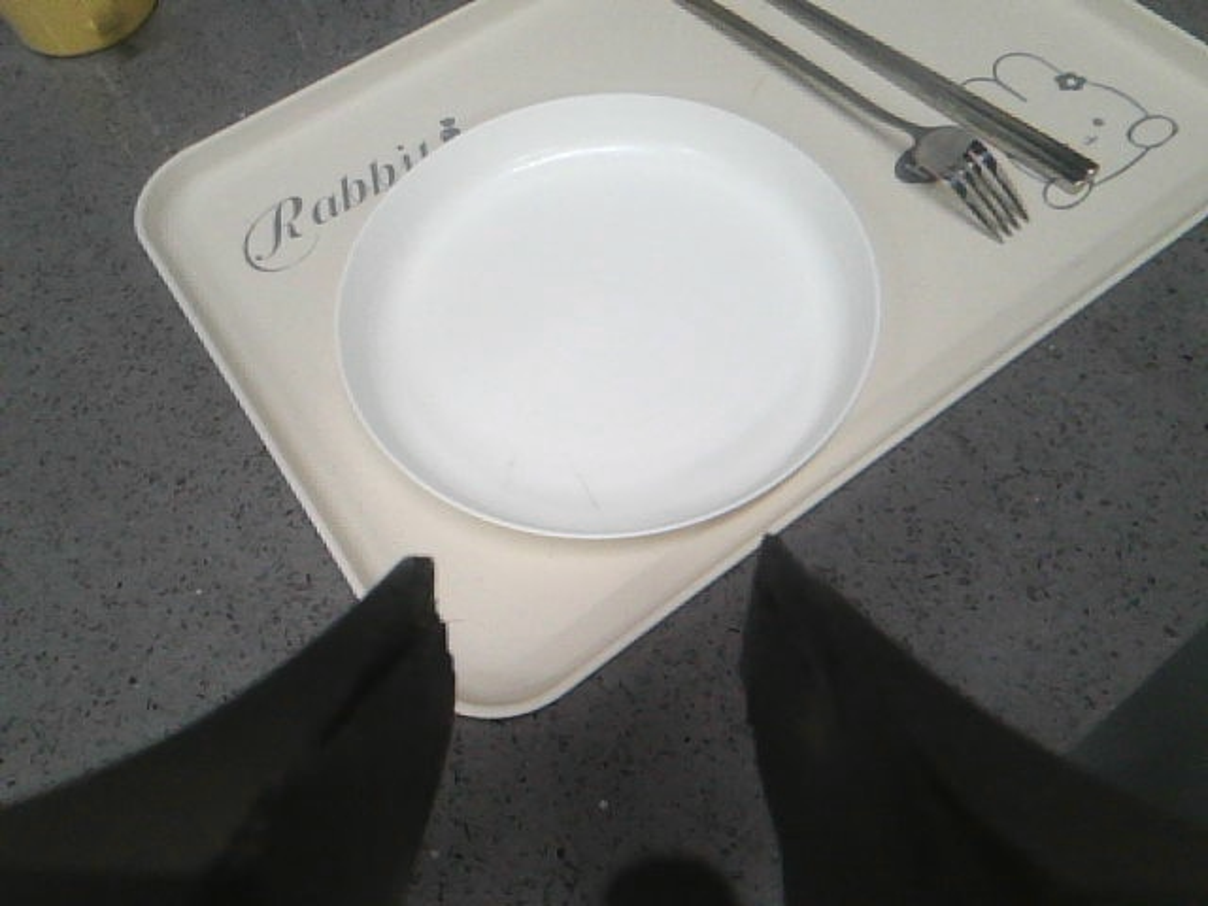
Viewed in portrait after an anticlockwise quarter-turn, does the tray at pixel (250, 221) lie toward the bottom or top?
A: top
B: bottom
B
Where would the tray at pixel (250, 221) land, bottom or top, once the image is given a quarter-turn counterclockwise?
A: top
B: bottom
B
